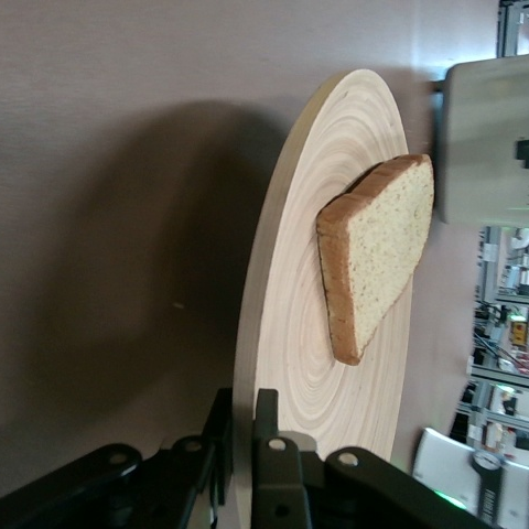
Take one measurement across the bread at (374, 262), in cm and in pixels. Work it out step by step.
Real span ≈ 11.5 cm
Opposite edges: (374, 165), (374, 333)
Apparent span = 333 − 165 = 168 px
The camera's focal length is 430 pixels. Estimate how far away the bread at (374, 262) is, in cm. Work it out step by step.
Depth = focal length × real span ÷ apparent span = 430 × 11.5 ÷ 168 = 29.4 cm
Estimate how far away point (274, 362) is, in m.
0.204
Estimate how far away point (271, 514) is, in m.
0.085
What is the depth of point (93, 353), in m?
0.181
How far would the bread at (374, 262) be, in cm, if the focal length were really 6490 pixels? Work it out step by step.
Depth = focal length × real span ÷ apparent span = 6490 × 11.5 ÷ 168 = 444.3 cm
